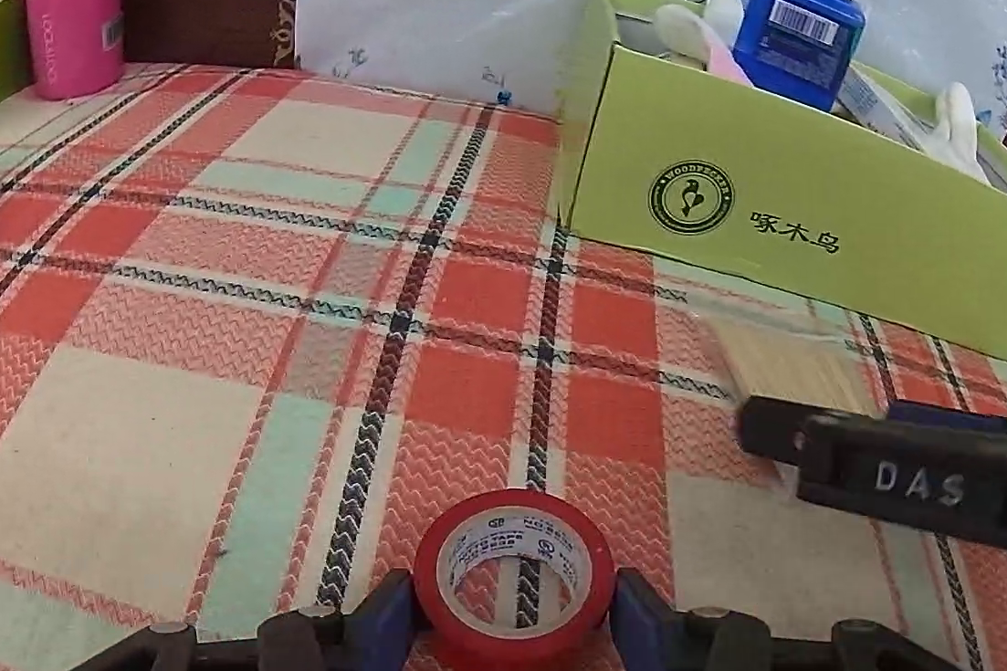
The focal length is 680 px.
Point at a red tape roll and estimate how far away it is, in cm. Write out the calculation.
Pixel: (501, 523)
Edges: (428, 617), (610, 556)
Size in the image = √((610 - 428)² + (617 - 556)²) = 192 px
Physical size ≈ 4.1 cm
Distance = focal length × physical size / size in the image = 680 × 4.1 / 192 = 14.5 cm
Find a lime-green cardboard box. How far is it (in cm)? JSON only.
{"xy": [684, 164], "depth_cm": 25.3}
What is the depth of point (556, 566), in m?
0.162
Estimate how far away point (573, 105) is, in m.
0.297
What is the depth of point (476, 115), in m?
0.358
